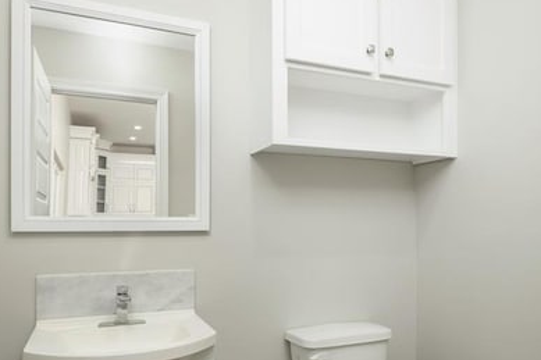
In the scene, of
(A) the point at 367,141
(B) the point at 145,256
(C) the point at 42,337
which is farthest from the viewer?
(A) the point at 367,141

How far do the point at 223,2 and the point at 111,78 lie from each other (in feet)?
1.81

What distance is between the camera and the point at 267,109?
156 cm

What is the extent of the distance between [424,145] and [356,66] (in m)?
0.52

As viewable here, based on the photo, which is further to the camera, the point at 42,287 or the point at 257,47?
the point at 257,47

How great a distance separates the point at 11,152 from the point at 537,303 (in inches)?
74.1

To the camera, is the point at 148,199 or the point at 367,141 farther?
the point at 367,141

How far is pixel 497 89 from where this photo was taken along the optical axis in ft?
5.29

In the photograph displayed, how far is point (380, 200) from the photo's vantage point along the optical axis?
6.27 feet

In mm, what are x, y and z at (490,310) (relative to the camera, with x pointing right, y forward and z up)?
(869, 1552, -518)

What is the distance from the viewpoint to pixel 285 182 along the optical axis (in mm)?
1757

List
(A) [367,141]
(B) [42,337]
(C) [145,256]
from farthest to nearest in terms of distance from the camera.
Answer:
1. (A) [367,141]
2. (C) [145,256]
3. (B) [42,337]

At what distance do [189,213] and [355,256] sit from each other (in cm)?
78

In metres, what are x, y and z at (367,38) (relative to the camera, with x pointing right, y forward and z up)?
(0.38, 1.64, 0.54)

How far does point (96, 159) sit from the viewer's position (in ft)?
5.05

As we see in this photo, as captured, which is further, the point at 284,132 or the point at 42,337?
the point at 284,132

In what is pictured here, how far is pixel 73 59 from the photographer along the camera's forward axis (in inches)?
60.8

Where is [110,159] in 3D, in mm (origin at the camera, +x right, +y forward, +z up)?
(-596, 1557, 72)

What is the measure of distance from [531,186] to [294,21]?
3.42ft

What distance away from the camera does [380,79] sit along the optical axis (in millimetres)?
1663

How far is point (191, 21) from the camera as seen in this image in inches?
65.9

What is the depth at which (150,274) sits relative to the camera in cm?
153

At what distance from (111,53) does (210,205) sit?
0.67 meters
